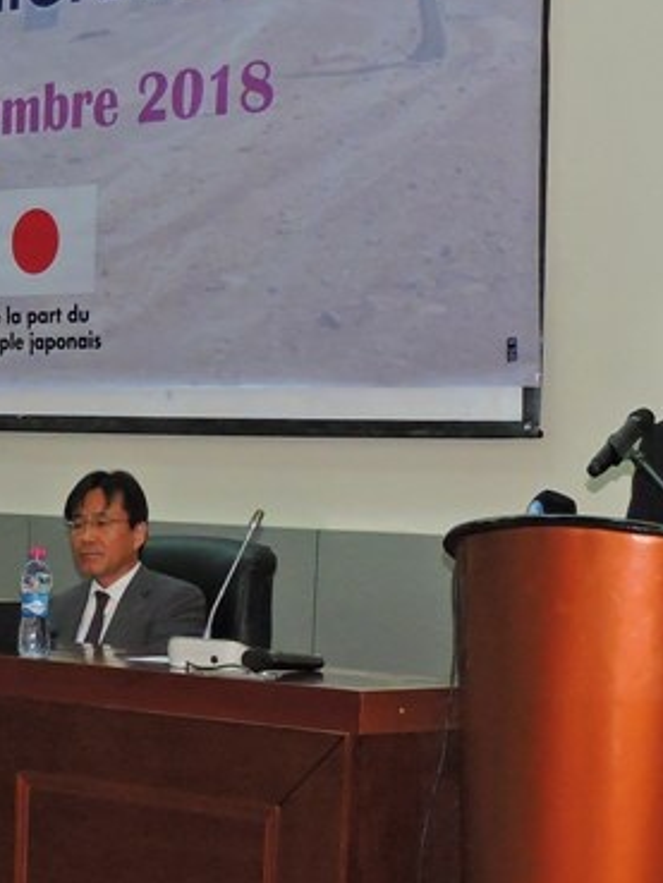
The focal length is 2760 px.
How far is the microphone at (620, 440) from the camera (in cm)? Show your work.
Edge pixels: (653, 412), (591, 480)
Real size across the view ≈ 16.6 cm
Apparent size = √((653 − 591)² + (480 − 412)²) = 92 px
Distance from the camera = focal length × real size ÷ apparent size = 2760 × 16.6 ÷ 92 = 498.0 cm
